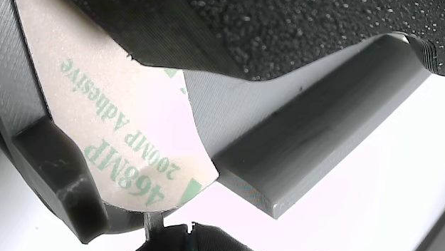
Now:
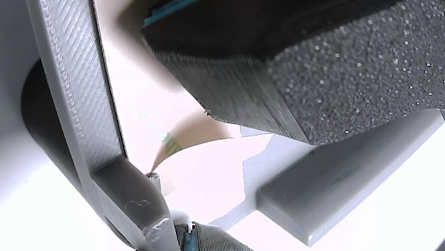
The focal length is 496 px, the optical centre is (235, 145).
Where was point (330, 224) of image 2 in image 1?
[298, 192]
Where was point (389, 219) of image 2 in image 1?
[378, 197]
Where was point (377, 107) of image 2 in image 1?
[325, 27]
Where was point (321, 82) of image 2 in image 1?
out of view
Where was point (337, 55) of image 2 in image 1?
out of view
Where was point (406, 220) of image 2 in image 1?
[397, 198]
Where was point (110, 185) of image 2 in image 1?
[28, 147]
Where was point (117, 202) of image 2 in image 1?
[34, 165]
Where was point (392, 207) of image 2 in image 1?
[381, 184]
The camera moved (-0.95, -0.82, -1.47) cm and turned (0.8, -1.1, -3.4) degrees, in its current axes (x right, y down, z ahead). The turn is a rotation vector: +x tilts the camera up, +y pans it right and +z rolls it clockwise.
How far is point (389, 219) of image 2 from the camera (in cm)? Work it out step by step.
In image 1: (378, 197)
Lens distortion: too large to triangulate
Depth by eye ≈ 39.7 cm
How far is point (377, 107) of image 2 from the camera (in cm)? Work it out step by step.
In image 1: (325, 27)
Lens distortion: too large to triangulate
Depth by eye ≈ 8.1 cm
